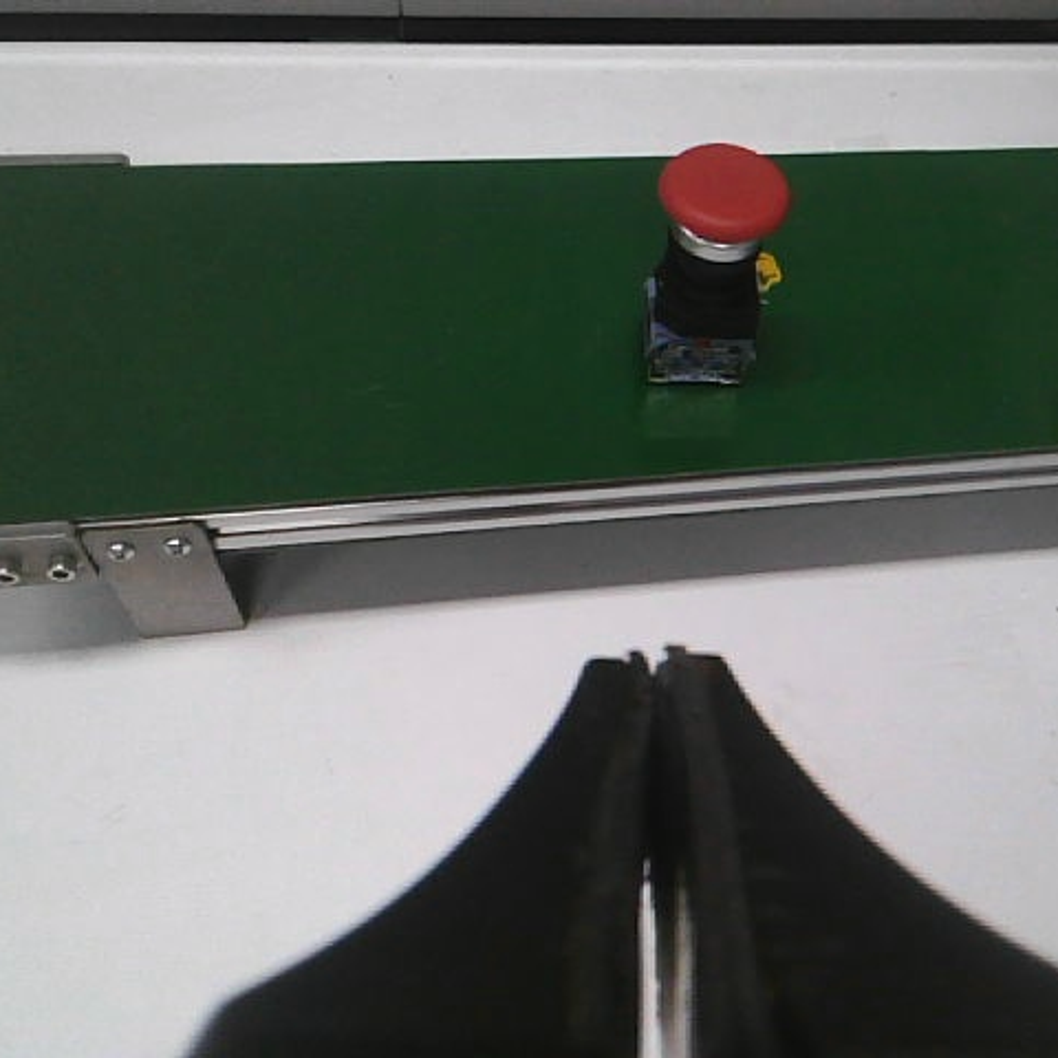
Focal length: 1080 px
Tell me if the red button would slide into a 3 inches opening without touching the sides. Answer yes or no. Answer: Yes.
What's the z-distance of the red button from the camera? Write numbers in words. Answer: Twelve inches.
